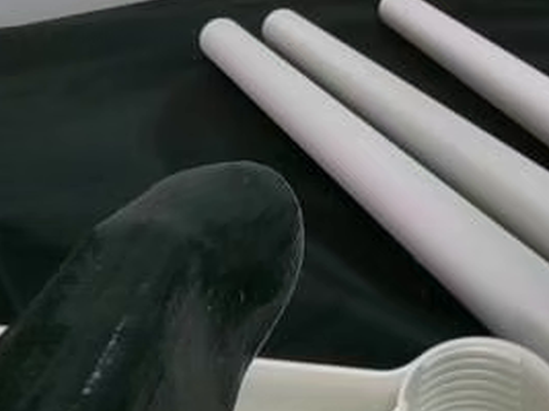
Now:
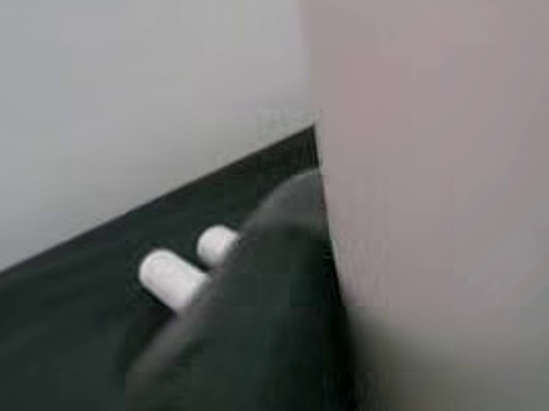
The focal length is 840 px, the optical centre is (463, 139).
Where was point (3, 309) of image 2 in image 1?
[61, 43]
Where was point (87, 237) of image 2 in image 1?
[155, 1]
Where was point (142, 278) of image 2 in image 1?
[202, 40]
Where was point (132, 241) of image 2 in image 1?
[200, 11]
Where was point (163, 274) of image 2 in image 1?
[224, 36]
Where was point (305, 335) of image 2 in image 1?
on the gripper
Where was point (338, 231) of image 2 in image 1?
moved
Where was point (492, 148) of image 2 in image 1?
out of view
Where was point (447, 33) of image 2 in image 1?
out of view
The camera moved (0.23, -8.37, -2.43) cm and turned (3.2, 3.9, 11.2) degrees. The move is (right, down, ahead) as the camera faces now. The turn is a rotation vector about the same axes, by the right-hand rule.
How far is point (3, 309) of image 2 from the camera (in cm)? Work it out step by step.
Match in image 1: (61, 43)
Lens distortion: small
With the camera's turn undone = (61, 43) rotated by (-3.2, -3.9, -11.2) degrees = (-17, 176)
Disparity in y = 176 − 309 = -133 px
Pixels from centre = 176 − 139 = 37 px
Depth = (focal length × move down − pixels from centre × move ahead) / disparity = (840 × (-8.37) − 37 × (-2.43)) / (-133) = (-7030.8 − (-89.91)) / (-133) = -6940.89 / (-133) = 52.2 cm
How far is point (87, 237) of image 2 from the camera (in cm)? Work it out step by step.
Match in image 1: (155, 1)
Lens distortion: small
With the camera's turn undone = (155, 1) rotated by (-3.2, -3.9, -11.2) degrees = (74, 115)
Disparity in y = 115 − 237 = -122 px
Pixels from centre = 115 − 139 = -24 px
Depth = (focal length × move down − pixels from centre × move ahead) / disparity = (840 × (-8.37) − (-24) × (-2.43)) / (-122) = (-7030.8 − 58.32) / (-122) = -7089.12 / (-122) = 58.1 cm
